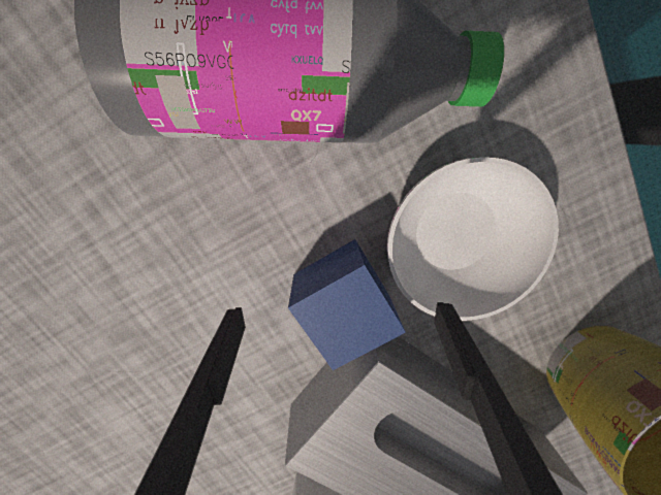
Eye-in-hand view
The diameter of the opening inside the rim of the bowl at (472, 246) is 3.4 inches.
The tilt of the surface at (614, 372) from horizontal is 83 degrees.
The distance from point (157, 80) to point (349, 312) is 5.1 inches.
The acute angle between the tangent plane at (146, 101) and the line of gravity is 54 degrees.
